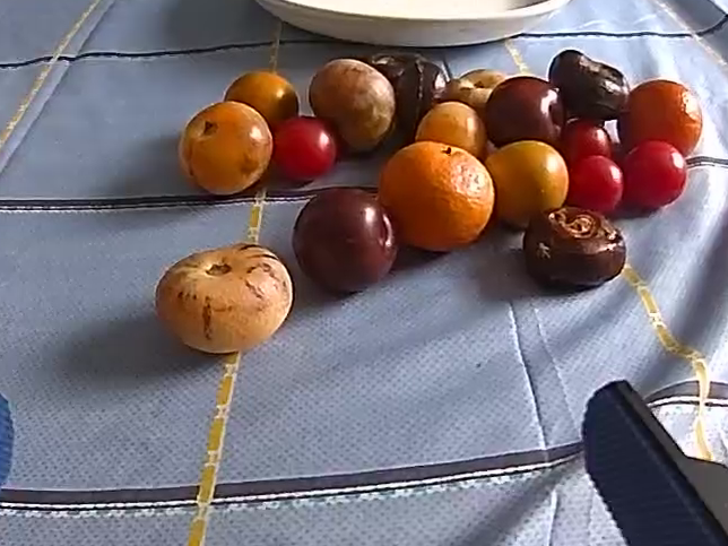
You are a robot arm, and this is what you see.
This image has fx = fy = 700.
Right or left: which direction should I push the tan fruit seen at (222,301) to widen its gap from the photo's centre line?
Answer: left
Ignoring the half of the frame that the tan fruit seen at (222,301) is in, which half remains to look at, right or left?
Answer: right
